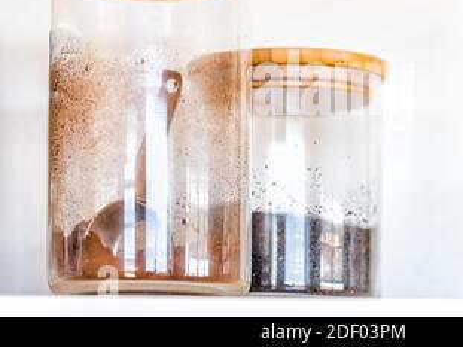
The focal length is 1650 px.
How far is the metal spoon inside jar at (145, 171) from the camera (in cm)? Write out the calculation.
Edges: (164, 69), (146, 271)
Physical size ≈ 9.5 cm
Size in the image = √((164 - 146)² + (271 - 69)²) = 203 px
Depth = focal length × physical size / size in the image = 1650 × 9.5 / 203 = 77.2 cm
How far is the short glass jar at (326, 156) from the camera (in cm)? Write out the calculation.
Edges: (319, 48), (309, 294)
Physical size ≈ 12.9 cm
Size in the image = √((319 - 309)² + (294 - 48)²) = 246 px
Depth = focal length × physical size / size in the image = 1650 × 12.9 / 246 = 86.5 cm
